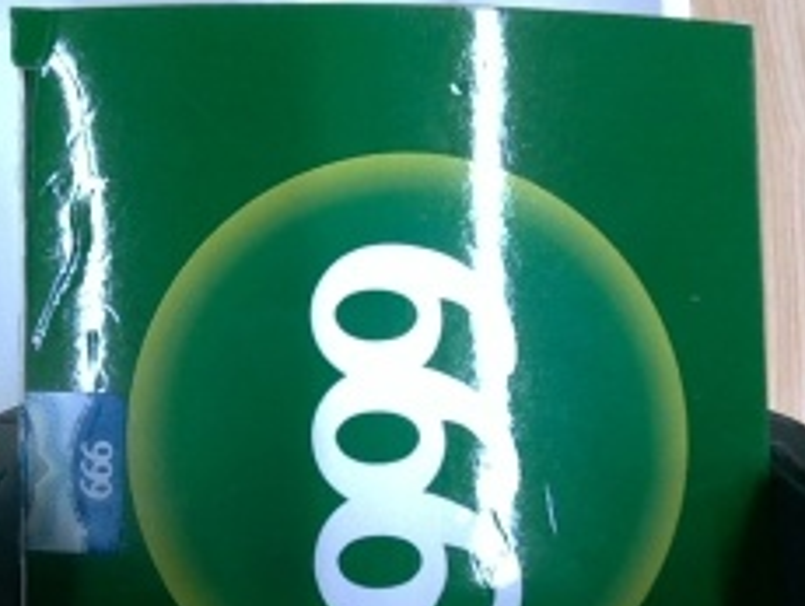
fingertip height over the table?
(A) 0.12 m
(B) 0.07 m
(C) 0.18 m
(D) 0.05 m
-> (C) 0.18 m
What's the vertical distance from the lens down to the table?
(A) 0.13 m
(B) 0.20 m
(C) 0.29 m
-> (C) 0.29 m
